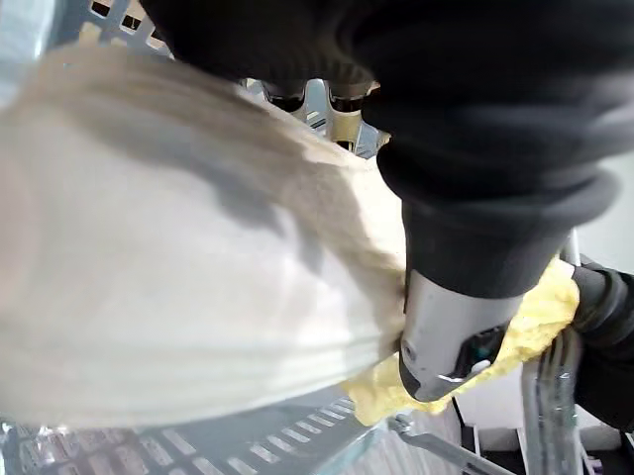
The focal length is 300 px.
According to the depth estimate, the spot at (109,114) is 7.0 cm from the camera.
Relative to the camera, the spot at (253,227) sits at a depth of 7.9 cm.
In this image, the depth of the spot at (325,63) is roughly 7.4 cm.
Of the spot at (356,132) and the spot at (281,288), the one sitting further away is the spot at (356,132).
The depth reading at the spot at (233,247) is 7.6 cm.
